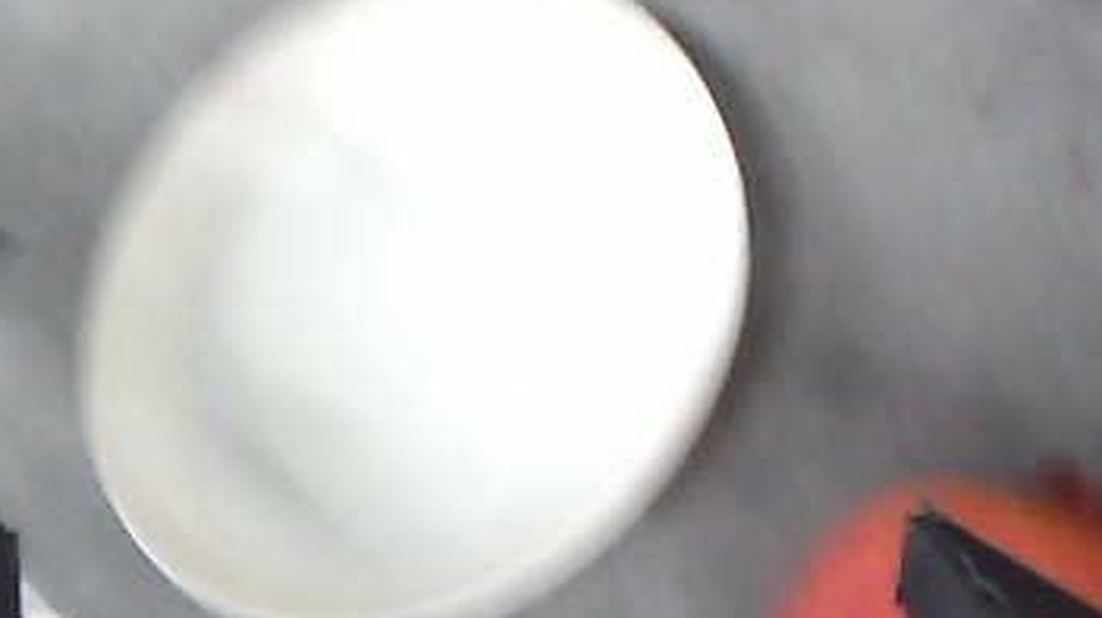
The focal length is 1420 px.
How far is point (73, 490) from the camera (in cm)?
44.4
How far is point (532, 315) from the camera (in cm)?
39.4
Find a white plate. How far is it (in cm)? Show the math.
Position in the image: (415, 302)
Edge pixels: (156, 560), (673, 43)
Size in the image = √((673 − 156)² + (560 − 43)²) = 731 px
True size ≈ 20.2 cm
Depth = focal length × true size ÷ size in the image = 1420 × 20.2 ÷ 731 = 39.2 cm
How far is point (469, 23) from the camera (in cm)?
43.4
